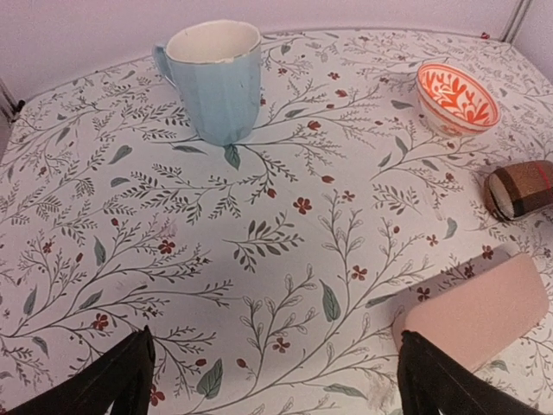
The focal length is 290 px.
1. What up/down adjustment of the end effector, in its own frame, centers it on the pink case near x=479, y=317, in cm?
For the arm to point straight at the pink case near x=479, y=317, its up/down shift in the end effector's frame is 7.2 cm down.
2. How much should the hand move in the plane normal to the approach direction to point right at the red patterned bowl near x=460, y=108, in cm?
Move 24.5 cm right and 6.1 cm up.
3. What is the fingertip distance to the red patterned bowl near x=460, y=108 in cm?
Estimated at 38.1 cm.
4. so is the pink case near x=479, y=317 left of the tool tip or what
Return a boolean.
false
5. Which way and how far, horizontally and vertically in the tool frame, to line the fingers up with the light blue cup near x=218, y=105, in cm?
Move the gripper 4.9 cm left and 5.9 cm up.
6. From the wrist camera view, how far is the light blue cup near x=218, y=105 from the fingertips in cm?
I estimate 20.5 cm.
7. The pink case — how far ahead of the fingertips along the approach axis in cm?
6.3 cm more.
